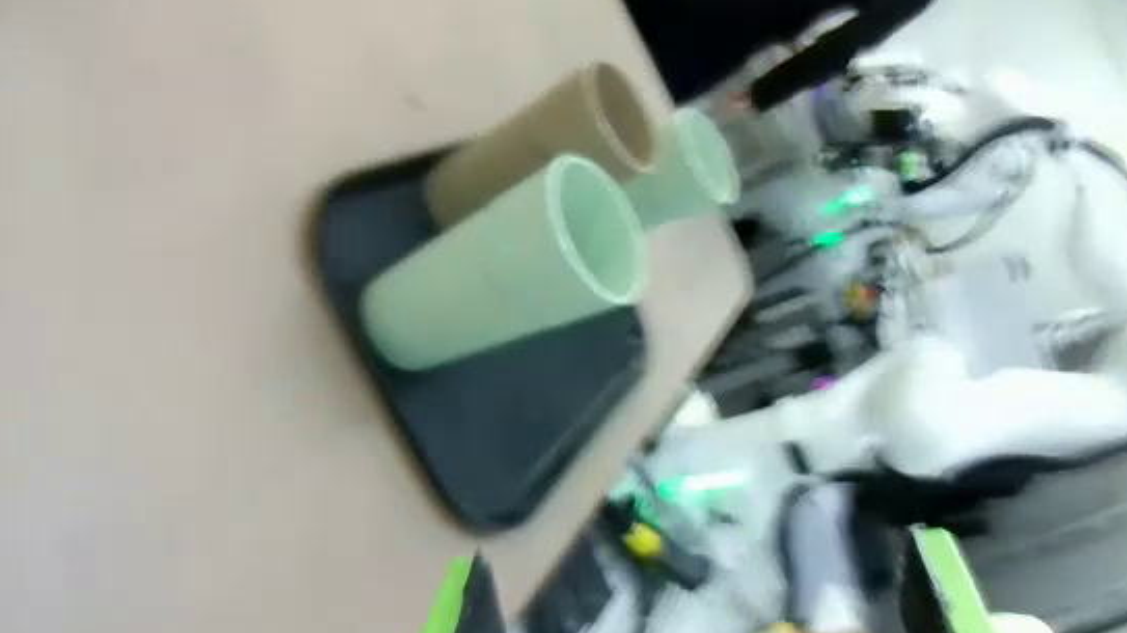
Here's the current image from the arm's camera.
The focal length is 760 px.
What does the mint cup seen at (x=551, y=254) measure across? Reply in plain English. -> I'd say 2.9 inches.
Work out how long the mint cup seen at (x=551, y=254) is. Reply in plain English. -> 7.1 inches or so.
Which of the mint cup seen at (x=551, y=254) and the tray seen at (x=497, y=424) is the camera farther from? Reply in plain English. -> The tray is more distant.
